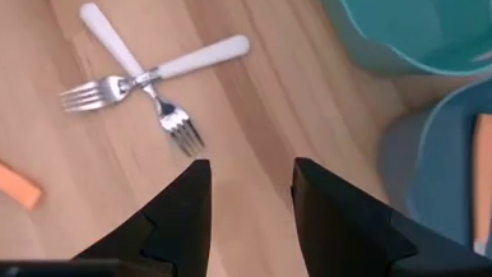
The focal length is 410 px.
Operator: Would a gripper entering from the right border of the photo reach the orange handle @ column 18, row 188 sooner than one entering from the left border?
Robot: no
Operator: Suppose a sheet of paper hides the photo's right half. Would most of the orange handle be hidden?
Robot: no
